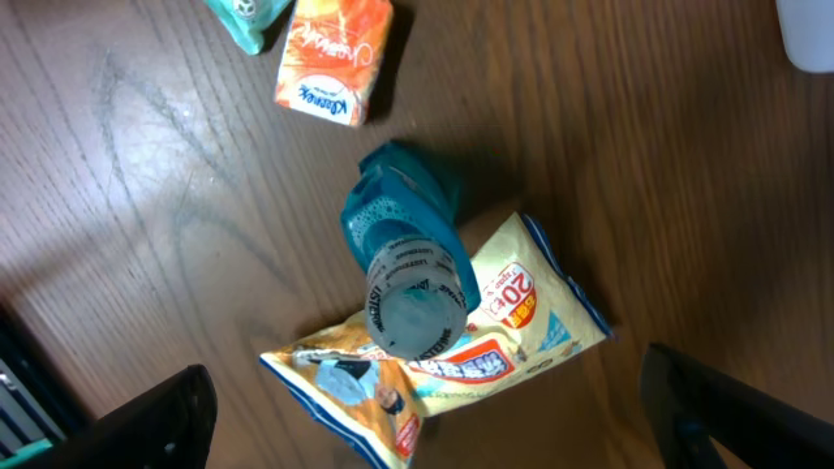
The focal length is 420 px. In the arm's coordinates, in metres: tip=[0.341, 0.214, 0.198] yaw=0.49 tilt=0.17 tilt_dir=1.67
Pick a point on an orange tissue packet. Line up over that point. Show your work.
Orange tissue packet: pixel (336, 37)
Going straight down, the gripper lands at: (406, 322)
Error right in the image ≈ -0.032 m
Error up in the image ≈ 0.101 m
Image right, in the arm's axes = (cos(yaw), sin(yaw)) = (cos(0.49), sin(0.49)) = (0.882, 0.471)
Image up, in the arm's axes = (-sin(yaw), cos(yaw)) = (-0.471, 0.882)
Move = error right × image right + error up × image up = -0.032 × (0.882, 0.471) + 0.101 × (-0.471, 0.882) = (-0.076, 0.074) m
Goal = tip + move = (0.341, 0.214) + (-0.076, 0.074) = (0.265, 0.288) m
Distance to move = √((-0.076)² + 0.074²) = 0.106 m
Lined up to begin with (within 0.02 m)? 0.106 ≥ 0.02, so no
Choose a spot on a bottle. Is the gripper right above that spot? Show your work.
Bottle: pixel (400, 206)
Going straight down, the gripper lands at: (406, 322)
Error right in the image ≈ 0.000 m
Error up in the image ≈ 0.025 m
Image right, in the arm's axes = (cos(yaw), sin(yaw)) = (cos(0.49), sin(0.49)) = (0.882, 0.471)
Image up, in the arm's axes = (-sin(yaw), cos(yaw)) = (-0.471, 0.882)
Move = error right × image right + error up × image up = 0.000 × (0.882, 0.471) + 0.025 × (-0.471, 0.882) = (-0.012, 0.022) m
Goal = tip + move = (0.341, 0.214) + (-0.012, 0.022) = (0.329, 0.236) m
Distance to move = √((-0.012)² + 0.022²) = 0.025 m
Lined up (within 0.02 m)? 0.025 ≥ 0.02, so no
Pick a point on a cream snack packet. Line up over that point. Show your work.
Cream snack packet: pixel (369, 392)
Going straight down, the gripper lands at: (406, 322)
Error right in the image ≈ -0.021 m
Error up in the image ≈ -0.135 m
Image right, in the arm's axes = (cos(yaw), sin(yaw)) = (cos(0.49), sin(0.49)) = (0.882, 0.471)
Image up, in the arm's axes = (-sin(yaw), cos(yaw)) = (-0.471, 0.882)
Move = error right × image right + error up × image up = -0.021 × (0.882, 0.471) + (-0.135) × (-0.471, 0.882) = (0.045, -0.129) m
Goal = tip + move = (0.341, 0.214) + (0.045, -0.129) = (0.386, 0.085) m
Distance to move = √(0.045² + (-0.129)²) = 0.137 m
Lined up to begin with (within 0.02 m)? 0.137 ≥ 0.02, so no
